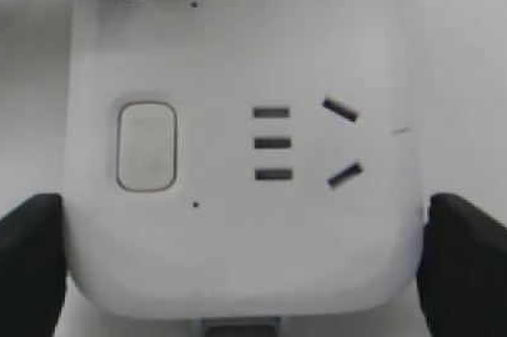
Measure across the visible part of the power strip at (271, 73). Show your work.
True size ~ 7.1 cm
Endpoints: (71, 73), (406, 73)
Size in the image = 406 - 71 = 335 px
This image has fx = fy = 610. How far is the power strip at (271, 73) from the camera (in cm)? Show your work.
Depth = focal length * true size / size in the image = 610 * 7.1 / 335 = 12.9 cm
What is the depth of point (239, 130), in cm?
12.5
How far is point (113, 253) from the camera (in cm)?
11.6
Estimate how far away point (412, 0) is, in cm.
17.2
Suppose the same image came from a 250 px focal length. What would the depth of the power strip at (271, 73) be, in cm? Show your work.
Depth = focal length * true size / size in the image = 250 * 7.1 / 335 = 5.3 cm
